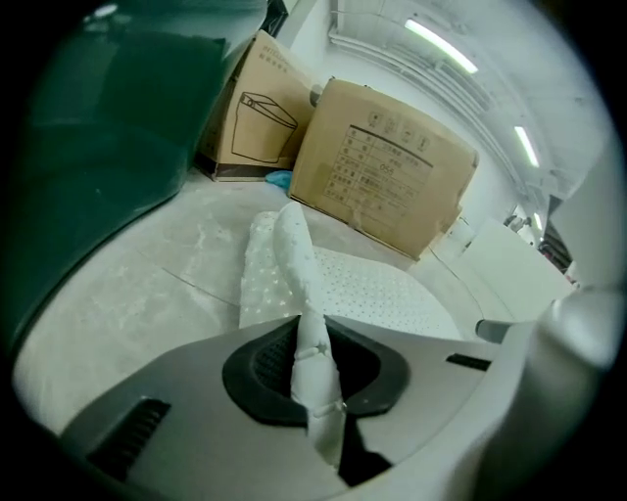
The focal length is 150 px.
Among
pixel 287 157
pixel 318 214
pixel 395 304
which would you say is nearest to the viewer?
pixel 395 304

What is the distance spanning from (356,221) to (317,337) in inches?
18.52

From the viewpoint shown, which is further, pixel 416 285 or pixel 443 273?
pixel 443 273

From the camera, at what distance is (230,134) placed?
1.275 ft

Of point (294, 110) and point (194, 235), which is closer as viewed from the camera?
point (194, 235)

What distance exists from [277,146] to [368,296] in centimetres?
67.9

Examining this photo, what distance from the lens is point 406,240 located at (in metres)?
0.47

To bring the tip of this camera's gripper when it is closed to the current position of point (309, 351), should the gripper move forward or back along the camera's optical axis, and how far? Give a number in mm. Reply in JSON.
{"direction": "back", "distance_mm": 25}

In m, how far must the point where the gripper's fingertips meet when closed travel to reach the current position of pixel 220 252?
0.20

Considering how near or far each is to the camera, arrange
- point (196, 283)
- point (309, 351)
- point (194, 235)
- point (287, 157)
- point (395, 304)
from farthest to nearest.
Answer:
point (287, 157), point (395, 304), point (194, 235), point (196, 283), point (309, 351)

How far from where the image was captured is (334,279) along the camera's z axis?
0.27 metres

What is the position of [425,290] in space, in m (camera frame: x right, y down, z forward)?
(0.330, 0.125, 0.352)

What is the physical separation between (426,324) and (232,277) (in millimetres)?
376

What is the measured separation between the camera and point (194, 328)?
12.3 centimetres

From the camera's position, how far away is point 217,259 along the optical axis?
208 mm

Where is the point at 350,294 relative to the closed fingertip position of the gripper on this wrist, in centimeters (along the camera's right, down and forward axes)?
(6.2, 3.1, 14.1)

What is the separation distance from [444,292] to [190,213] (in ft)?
2.52

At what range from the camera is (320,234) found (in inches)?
15.68

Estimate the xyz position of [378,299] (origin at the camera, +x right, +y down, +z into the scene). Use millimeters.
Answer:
(131, 103, 261)

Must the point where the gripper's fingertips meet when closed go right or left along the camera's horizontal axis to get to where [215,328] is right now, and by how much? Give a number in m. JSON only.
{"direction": "left", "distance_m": 0.113}

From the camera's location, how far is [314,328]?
0.311 feet

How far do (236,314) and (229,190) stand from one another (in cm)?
42.3

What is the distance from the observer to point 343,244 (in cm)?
40.1

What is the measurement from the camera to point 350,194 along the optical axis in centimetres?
46.9

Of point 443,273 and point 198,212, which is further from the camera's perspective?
point 443,273

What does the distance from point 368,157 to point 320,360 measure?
0.50 meters

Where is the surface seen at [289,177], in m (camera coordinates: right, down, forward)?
(-0.097, -0.318, 0.638)
